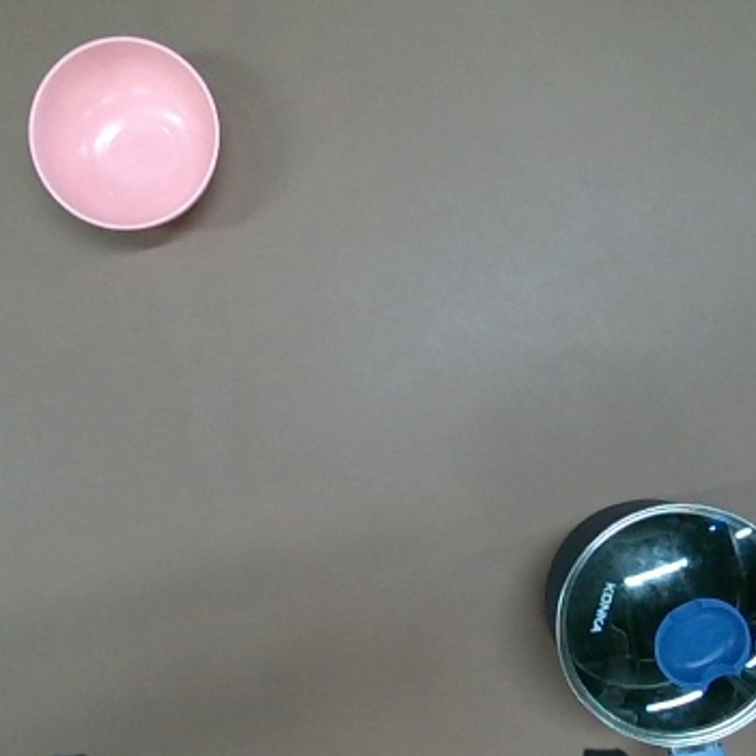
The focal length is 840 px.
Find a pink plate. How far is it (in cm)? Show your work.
Pixel: (121, 117)
Opposite edges: (123, 37), (123, 229)
Size in the image = 229 − 37 = 192 px
True size ≈ 13.4 cm
Distance from the camera = focal length × true size / size in the image = 840 × 13.4 / 192 = 58.6 cm
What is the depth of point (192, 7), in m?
0.629
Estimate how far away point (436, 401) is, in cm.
65.0
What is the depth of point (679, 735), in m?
0.595
